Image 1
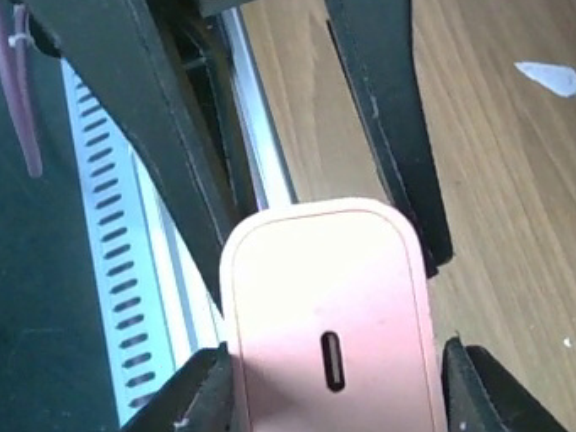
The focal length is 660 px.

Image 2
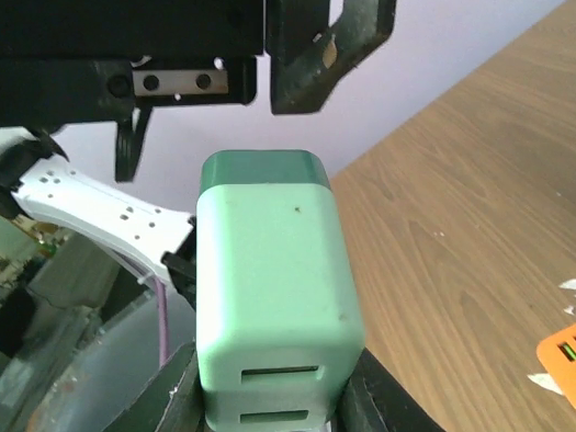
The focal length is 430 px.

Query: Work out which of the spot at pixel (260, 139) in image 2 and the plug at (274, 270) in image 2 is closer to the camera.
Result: The plug at (274, 270) in image 2.
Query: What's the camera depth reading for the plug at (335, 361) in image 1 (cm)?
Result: It's about 9.1 cm away.
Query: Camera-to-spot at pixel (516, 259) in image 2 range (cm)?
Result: Its depth is about 34.4 cm.
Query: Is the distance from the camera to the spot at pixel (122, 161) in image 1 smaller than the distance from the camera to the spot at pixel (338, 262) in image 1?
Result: No.
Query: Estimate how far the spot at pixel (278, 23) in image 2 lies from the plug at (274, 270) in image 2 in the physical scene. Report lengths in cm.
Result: About 10.7 cm, straight-line.
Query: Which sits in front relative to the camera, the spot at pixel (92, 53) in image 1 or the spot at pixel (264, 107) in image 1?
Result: I'd say the spot at pixel (92, 53) in image 1.
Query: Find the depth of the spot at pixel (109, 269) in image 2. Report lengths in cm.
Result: The depth is 314.4 cm.
